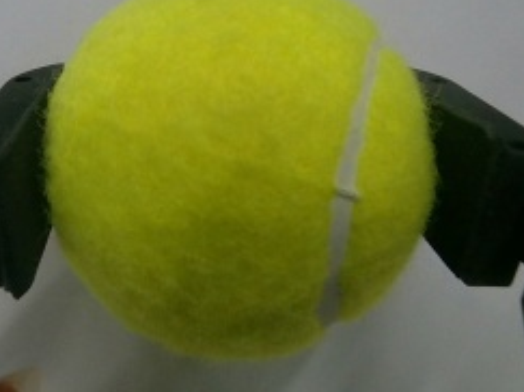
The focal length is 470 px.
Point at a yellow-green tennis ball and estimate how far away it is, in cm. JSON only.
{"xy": [240, 128], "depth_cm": 4.9}
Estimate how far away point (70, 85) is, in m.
0.063
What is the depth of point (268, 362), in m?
0.108
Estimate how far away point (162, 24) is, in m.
0.055
